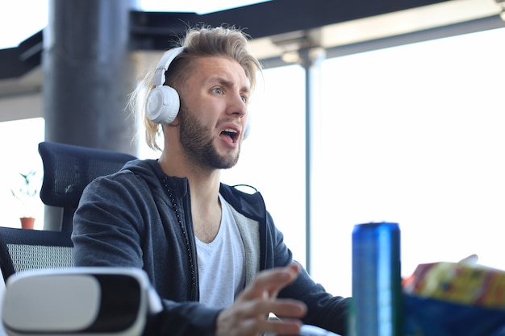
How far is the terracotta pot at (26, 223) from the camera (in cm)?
417.6
